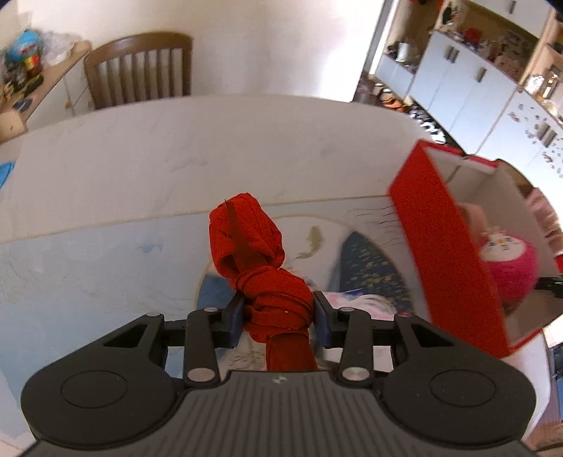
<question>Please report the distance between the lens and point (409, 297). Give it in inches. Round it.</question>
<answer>11 inches.</answer>
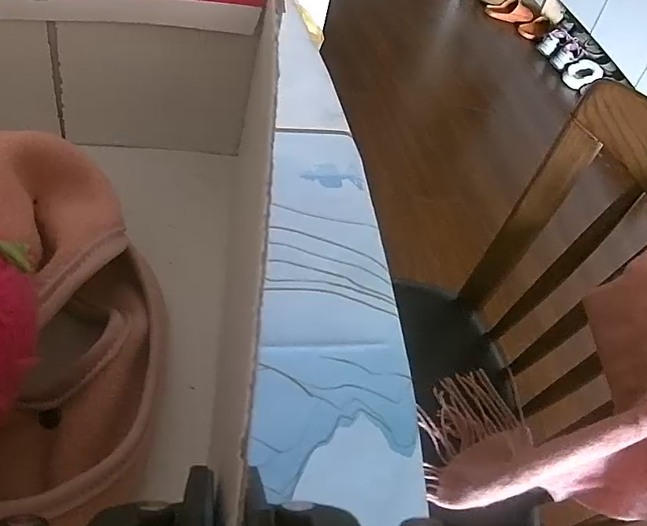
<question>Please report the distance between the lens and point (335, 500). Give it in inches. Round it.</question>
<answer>9 inches.</answer>
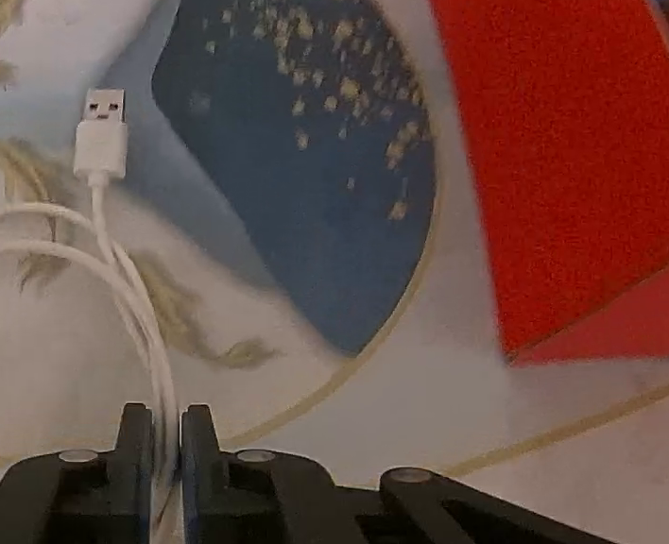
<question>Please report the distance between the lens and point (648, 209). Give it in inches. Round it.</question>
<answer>6 inches.</answer>
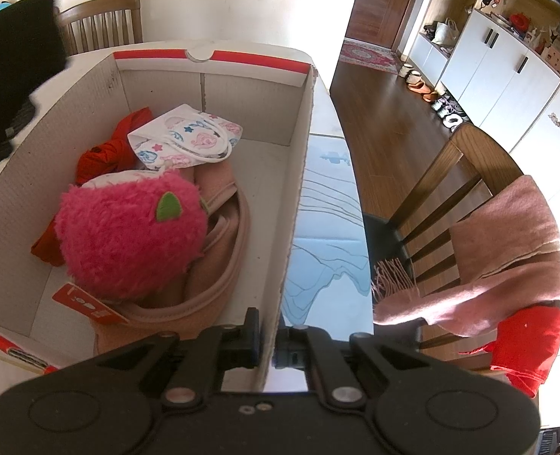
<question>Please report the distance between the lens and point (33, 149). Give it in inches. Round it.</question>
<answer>6 inches.</answer>
